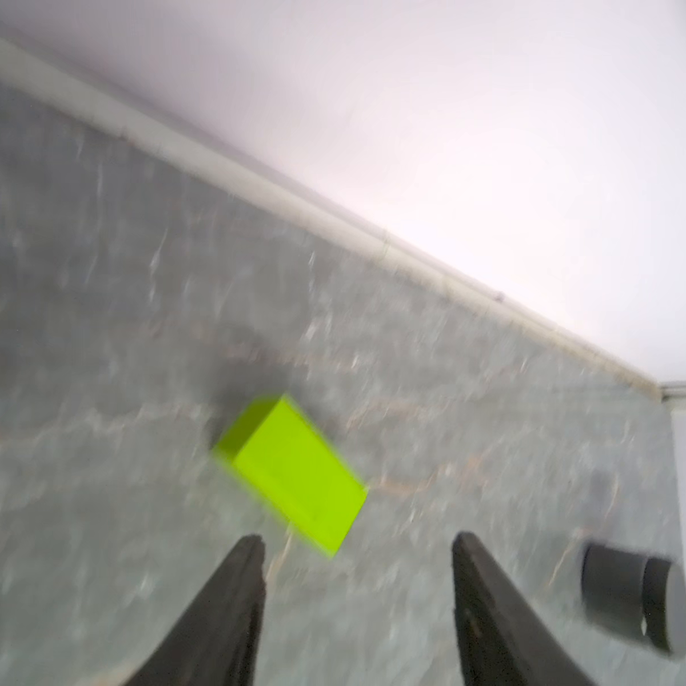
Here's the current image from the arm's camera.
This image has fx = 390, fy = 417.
measured fingertip distance to the green rectangular wooden brick - 6.4 cm
